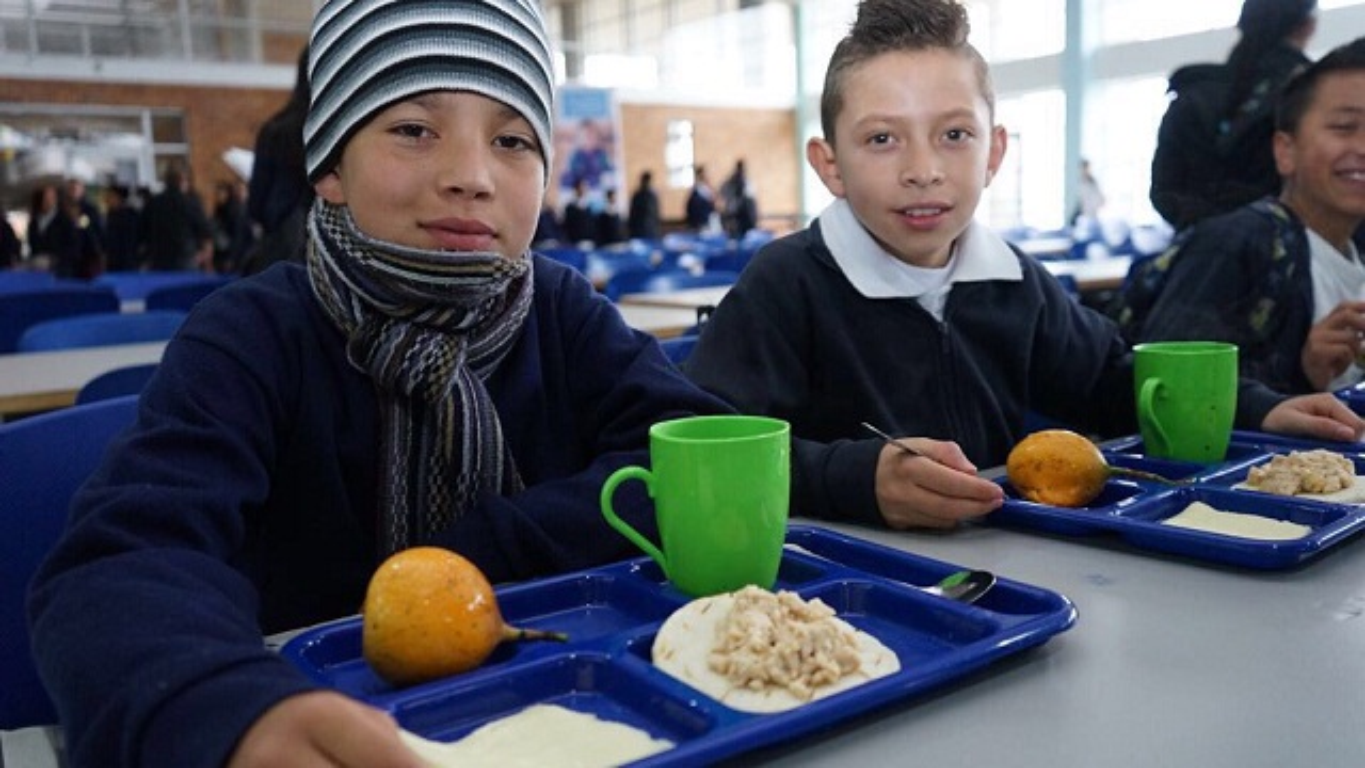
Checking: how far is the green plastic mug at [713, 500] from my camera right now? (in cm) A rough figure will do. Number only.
92

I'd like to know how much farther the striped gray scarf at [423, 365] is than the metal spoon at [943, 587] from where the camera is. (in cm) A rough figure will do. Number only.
17

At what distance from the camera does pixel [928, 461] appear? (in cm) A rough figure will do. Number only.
108

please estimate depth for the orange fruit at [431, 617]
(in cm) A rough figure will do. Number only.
82

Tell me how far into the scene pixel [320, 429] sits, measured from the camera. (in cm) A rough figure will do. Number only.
108

